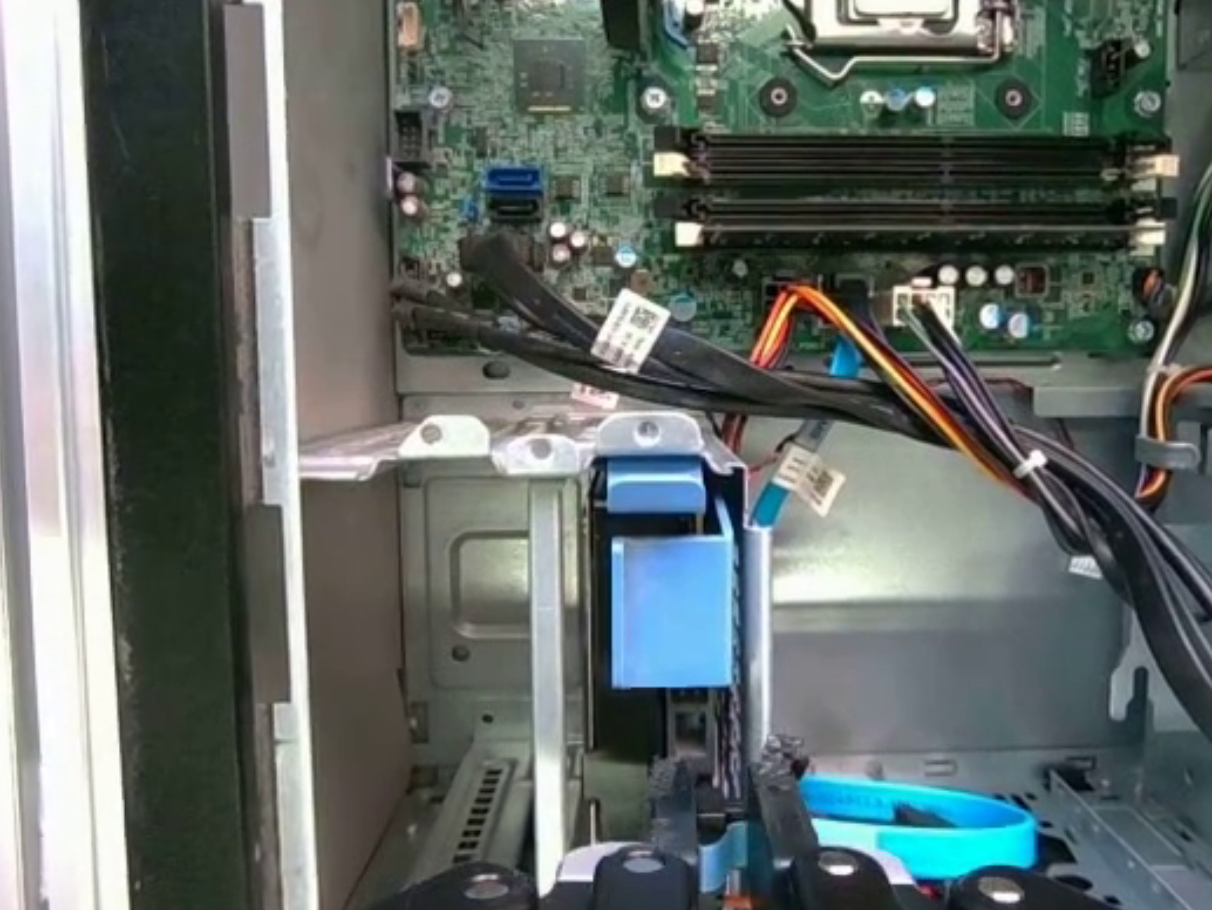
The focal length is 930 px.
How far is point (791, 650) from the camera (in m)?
0.321
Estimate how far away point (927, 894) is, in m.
0.111
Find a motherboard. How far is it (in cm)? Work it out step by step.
Location: (718, 83)
Edge pixels: (392, 109), (1163, 109)
Apparent size = 1163 − 392 = 771 px
True size ≈ 24.3 cm
Depth = focal length × true size ÷ apparent size = 930 × 24.3 ÷ 771 = 29.3 cm
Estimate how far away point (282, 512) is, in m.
0.145
